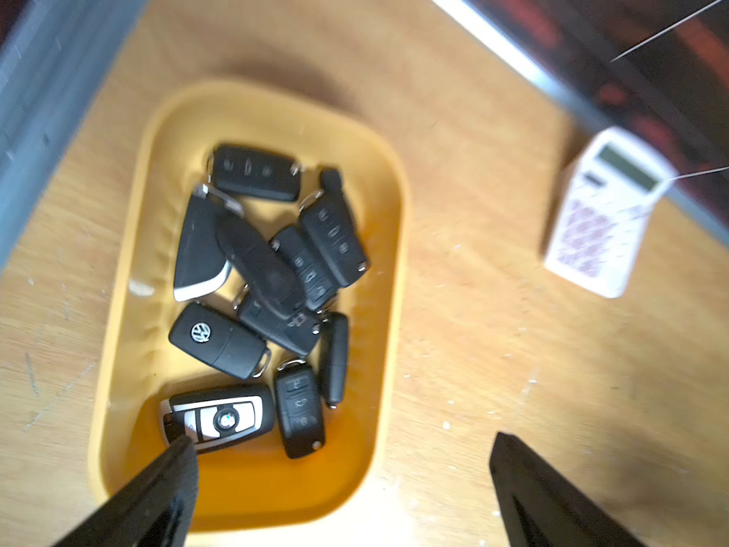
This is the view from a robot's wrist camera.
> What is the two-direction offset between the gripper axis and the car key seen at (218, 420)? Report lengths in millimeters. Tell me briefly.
Shift 88 mm left and 99 mm down.
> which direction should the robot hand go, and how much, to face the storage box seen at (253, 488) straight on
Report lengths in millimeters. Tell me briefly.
62 mm left and 135 mm down in the gripper's frame.
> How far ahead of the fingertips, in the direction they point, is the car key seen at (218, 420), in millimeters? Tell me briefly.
Approx. 92 mm.
